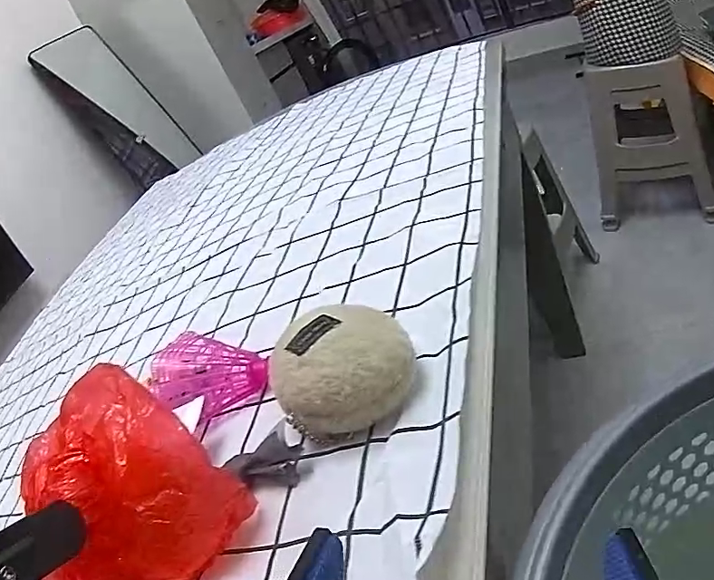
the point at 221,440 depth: 29.5cm.
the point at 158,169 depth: 236.3cm.
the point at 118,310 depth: 59.5cm.
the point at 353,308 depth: 25.7cm.
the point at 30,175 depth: 184.3cm.
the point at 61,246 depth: 190.2cm.
